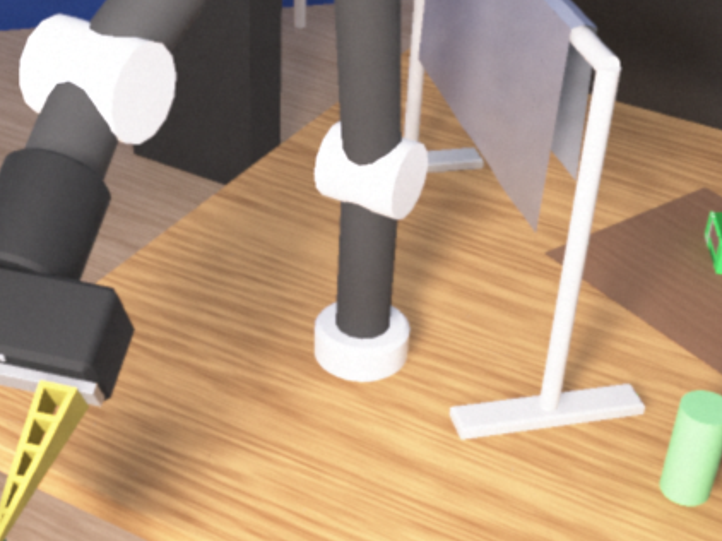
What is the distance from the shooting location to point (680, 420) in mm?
917

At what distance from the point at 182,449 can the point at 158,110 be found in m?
0.323

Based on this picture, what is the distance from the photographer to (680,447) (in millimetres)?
923

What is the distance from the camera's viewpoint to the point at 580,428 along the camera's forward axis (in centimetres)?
101.4

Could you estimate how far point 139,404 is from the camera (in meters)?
1.013

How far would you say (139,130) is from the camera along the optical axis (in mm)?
741

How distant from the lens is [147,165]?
256.1 cm

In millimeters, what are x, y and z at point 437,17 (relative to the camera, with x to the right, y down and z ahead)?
(71, -235, 1164)

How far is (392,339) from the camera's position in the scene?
1043mm

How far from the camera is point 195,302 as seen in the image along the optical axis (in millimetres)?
1134

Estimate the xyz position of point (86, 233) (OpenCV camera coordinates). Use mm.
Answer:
(-152, -20, 688)

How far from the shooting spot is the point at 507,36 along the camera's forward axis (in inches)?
39.31

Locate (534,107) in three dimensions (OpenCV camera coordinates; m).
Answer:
(0.133, -0.125, 0.954)
